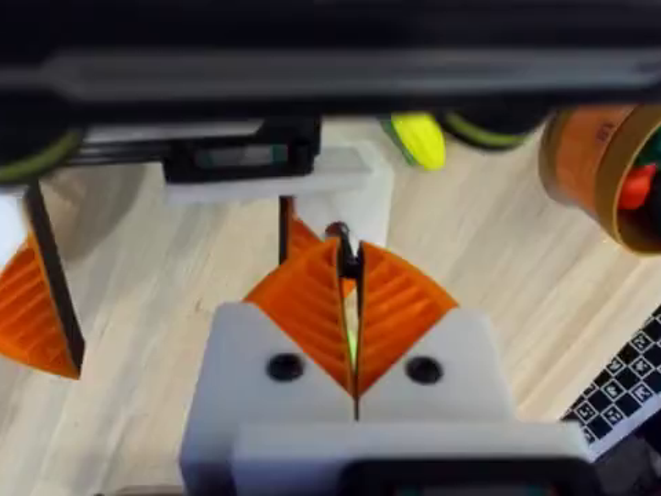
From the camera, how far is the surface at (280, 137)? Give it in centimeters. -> Along the camera's viewing axis, the surface at (280, 137) is 18.6 centimeters out.
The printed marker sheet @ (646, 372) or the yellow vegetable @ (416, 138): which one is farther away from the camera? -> Given the printed marker sheet @ (646, 372) and the yellow vegetable @ (416, 138), the farther one from the lens is the printed marker sheet.
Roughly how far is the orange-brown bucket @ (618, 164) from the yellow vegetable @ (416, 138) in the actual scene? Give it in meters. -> The real-world distance between the orange-brown bucket @ (618, 164) and the yellow vegetable @ (416, 138) is approximately 0.143 meters.
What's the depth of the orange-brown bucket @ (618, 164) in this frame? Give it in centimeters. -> The distance between the lens and the orange-brown bucket @ (618, 164) is 35.0 centimeters.
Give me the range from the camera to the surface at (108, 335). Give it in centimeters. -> The range from the camera to the surface at (108, 335) is 41.5 centimeters.
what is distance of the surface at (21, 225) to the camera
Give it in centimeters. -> From the viewpoint of this photo, the surface at (21, 225) is 19.4 centimeters away.
